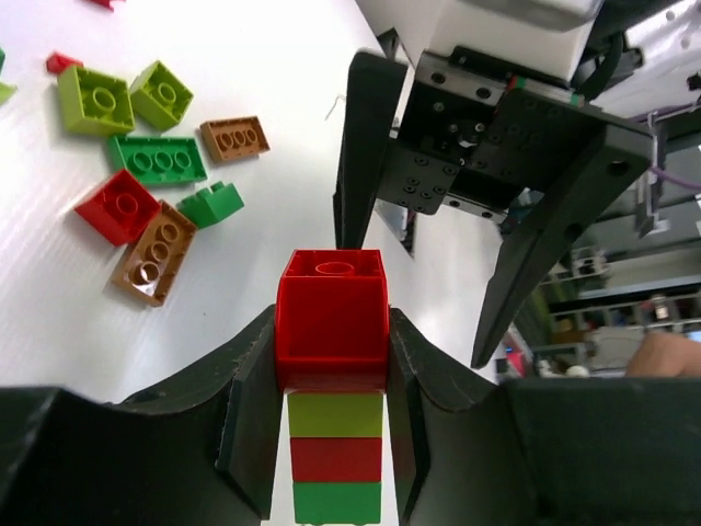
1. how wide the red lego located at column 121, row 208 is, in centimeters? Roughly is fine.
around 3 centimeters
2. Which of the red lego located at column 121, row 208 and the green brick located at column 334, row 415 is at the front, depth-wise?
the green brick
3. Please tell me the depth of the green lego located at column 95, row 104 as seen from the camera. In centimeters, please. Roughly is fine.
around 24 centimeters
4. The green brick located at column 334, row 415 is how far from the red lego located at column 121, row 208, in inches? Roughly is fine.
around 7 inches
